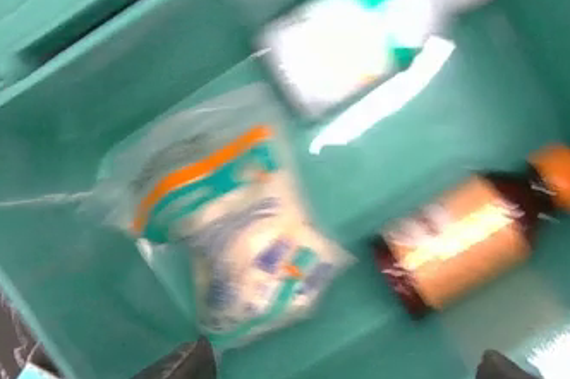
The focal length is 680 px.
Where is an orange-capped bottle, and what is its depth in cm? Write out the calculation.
Position in the image: (442, 251)
Endpoints: (465, 184), (513, 265)
Size in the image = √((513 − 465)² + (265 − 184)²) = 94 px
Actual size ≈ 4.0 cm
Distance = focal length × actual size / size in the image = 680 × 4.0 / 94 = 28.9 cm
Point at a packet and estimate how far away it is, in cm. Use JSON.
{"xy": [201, 182], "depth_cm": 27.3}
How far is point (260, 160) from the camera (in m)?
0.278
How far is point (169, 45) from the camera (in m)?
0.232
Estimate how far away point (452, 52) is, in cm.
31.1
